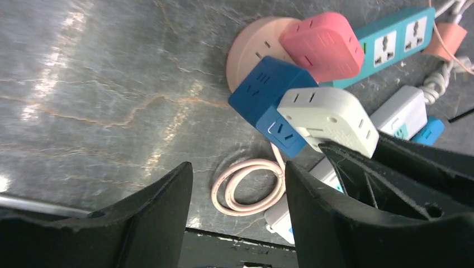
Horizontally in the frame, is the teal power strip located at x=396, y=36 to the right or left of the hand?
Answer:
right
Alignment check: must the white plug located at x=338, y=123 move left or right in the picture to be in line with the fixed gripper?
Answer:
left
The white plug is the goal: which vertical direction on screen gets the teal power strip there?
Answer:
down
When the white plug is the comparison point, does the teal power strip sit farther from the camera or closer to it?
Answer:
farther
